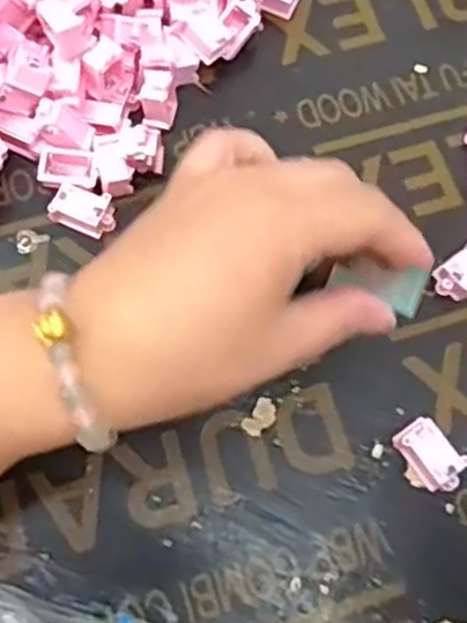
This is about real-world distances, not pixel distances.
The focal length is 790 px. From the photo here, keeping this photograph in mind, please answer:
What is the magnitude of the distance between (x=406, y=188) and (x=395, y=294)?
0.335ft

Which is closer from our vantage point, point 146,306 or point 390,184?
point 146,306

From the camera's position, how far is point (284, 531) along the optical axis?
33.8 cm

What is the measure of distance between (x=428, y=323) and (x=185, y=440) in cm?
12.3

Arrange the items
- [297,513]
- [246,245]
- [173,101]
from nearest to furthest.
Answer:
[246,245], [297,513], [173,101]

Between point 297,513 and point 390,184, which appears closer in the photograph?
point 297,513

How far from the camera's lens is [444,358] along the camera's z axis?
0.37 metres

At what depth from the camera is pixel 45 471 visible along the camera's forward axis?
1.093 feet

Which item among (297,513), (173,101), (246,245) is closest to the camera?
(246,245)

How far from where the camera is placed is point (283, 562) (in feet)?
1.10

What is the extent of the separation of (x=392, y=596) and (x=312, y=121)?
21.9cm

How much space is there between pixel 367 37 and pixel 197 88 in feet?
0.32

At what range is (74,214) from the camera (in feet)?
1.17

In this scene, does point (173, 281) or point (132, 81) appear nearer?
point (173, 281)

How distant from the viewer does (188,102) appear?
39.0 centimetres

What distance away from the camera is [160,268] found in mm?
261

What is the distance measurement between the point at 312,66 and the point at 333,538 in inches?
9.00

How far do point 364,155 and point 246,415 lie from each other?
5.59 inches

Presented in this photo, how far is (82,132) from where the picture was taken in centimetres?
36.2

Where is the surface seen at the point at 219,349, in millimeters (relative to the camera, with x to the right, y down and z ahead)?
(-5, 12, 262)

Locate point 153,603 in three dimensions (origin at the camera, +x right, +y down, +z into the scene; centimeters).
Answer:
(-3.2, 11.6, 32.5)

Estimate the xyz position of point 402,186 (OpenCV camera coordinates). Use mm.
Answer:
(83, -61, 388)

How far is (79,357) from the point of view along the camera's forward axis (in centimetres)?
25.4
